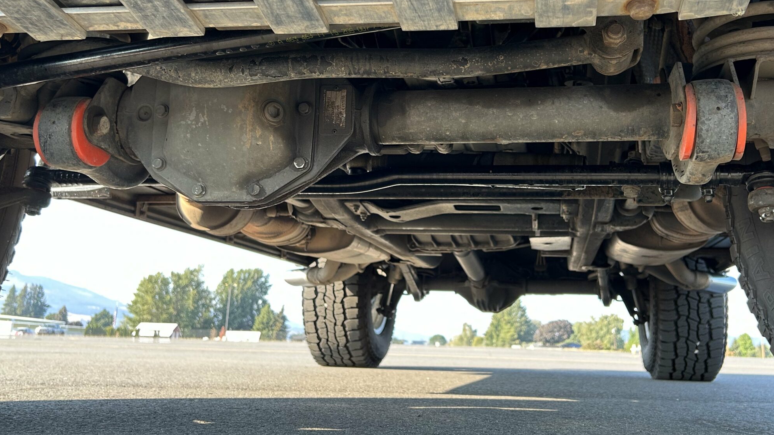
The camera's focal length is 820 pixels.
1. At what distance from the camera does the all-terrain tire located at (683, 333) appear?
12.4 ft.
